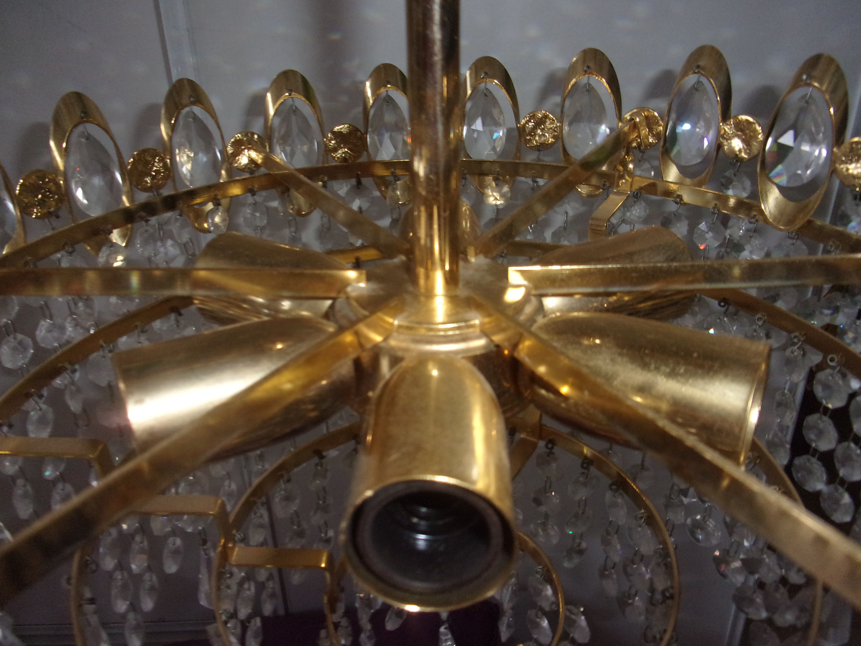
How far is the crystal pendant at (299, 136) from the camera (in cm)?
47.2
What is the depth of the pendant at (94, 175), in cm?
40.5
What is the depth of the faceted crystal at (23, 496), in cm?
29.2
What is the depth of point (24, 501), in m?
0.288
